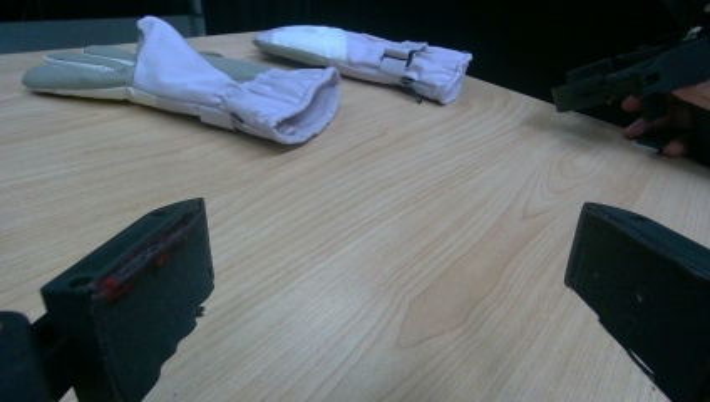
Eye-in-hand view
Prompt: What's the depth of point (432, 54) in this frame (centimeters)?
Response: ~38.9 cm.

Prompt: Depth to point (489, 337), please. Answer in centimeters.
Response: ~15.3 cm.

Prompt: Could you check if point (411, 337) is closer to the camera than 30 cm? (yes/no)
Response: Yes.

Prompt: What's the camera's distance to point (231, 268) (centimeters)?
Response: ~16.8 cm.

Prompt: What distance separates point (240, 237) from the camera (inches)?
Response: ~7.3 in.

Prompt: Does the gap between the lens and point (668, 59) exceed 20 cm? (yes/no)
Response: Yes.

